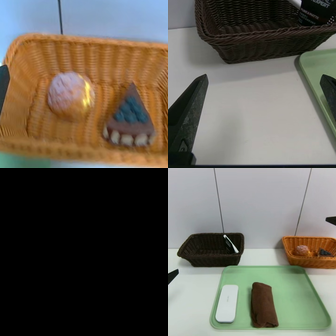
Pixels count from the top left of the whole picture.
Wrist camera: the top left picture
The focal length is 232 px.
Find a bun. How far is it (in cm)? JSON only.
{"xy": [70, 95], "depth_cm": 34.0}
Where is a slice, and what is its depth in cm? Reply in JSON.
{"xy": [130, 119], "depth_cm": 32.2}
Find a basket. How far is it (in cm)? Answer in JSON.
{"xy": [94, 57], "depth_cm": 39.8}
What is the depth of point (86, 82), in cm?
36.5
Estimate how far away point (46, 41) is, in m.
0.387
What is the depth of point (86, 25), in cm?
37.7
